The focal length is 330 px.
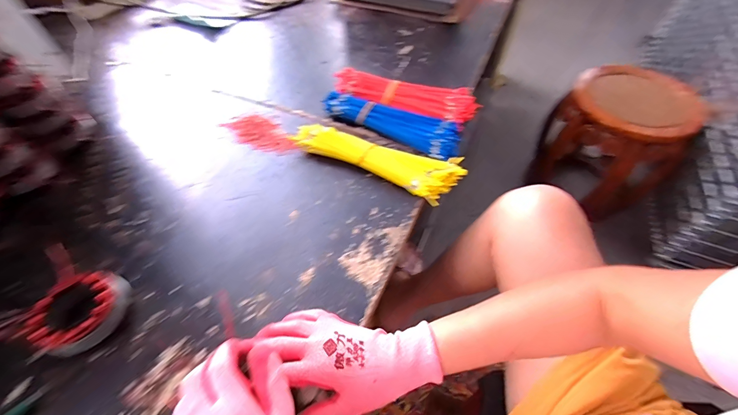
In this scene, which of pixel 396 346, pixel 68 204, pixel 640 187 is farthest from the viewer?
pixel 640 187

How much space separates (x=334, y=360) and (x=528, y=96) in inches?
65.23

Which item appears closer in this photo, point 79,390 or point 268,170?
point 79,390

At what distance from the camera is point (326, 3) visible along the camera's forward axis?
87.5cm

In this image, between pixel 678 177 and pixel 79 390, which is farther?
pixel 678 177

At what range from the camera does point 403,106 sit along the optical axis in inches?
22.90

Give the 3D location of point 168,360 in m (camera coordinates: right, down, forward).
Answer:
(-0.224, 0.172, 0.371)

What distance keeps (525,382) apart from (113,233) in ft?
2.039

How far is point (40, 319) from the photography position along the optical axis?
37.0 cm

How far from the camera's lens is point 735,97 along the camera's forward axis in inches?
30.48

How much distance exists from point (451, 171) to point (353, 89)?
25.1 centimetres

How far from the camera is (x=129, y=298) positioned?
407 millimetres

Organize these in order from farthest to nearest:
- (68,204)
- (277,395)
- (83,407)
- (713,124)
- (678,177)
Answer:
(678,177) > (713,124) > (68,204) > (83,407) > (277,395)

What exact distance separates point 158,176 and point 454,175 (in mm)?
479

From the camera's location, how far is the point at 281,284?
16.66 inches

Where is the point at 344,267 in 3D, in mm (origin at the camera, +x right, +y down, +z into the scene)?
(-32, 77, 429)

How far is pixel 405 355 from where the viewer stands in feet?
1.000

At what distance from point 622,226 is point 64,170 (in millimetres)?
1407

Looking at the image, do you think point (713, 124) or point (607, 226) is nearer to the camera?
point (713, 124)

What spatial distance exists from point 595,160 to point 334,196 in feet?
3.789

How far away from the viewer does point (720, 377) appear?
21.2cm

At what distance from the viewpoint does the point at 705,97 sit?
2.864 ft

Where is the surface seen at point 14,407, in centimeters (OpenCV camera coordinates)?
(-37.1, 21.0, 34.7)
